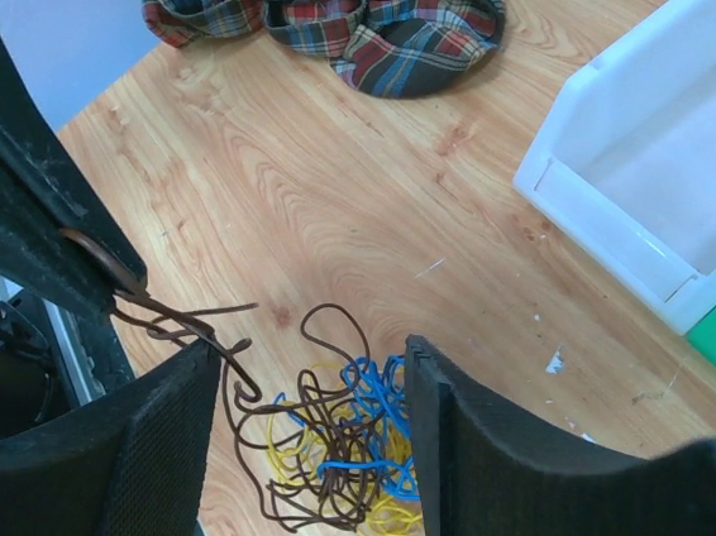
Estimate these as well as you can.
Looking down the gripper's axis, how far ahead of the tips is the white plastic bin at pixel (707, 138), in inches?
7.2 inches
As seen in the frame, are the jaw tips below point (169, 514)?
No
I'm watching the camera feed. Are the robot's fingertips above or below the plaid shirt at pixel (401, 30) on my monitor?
Below
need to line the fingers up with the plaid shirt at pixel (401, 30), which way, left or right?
Right
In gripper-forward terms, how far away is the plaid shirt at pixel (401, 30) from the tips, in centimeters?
32.6 centimeters
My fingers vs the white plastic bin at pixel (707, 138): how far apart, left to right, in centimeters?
22.0 centimeters right
